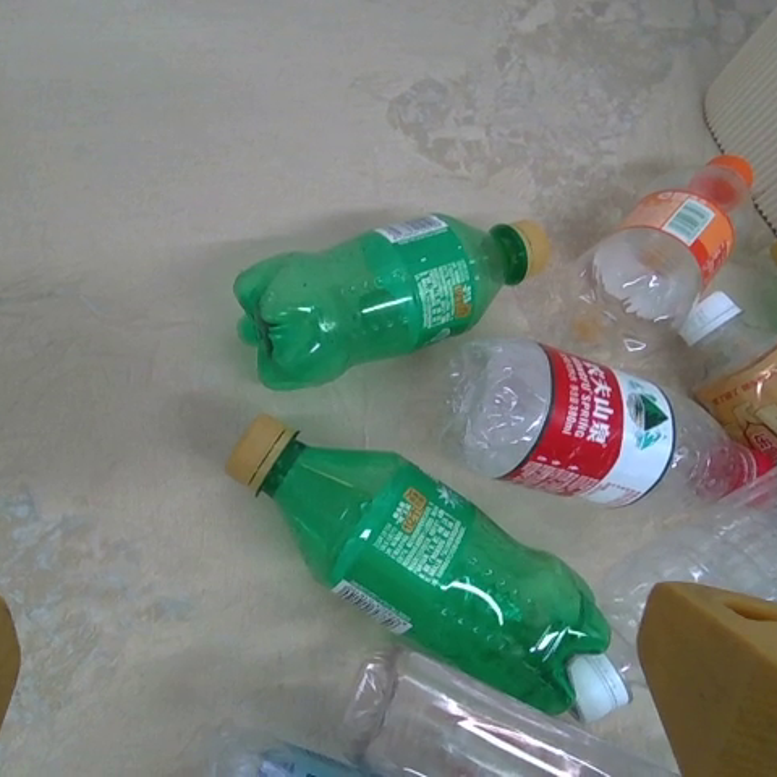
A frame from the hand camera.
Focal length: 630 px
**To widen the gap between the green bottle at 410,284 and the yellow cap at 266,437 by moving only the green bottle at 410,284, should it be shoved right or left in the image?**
right

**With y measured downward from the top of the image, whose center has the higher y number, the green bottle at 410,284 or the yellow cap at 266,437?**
the yellow cap

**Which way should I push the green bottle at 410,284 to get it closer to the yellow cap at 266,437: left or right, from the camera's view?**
left

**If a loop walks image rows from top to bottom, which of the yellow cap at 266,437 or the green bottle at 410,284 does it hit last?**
the yellow cap

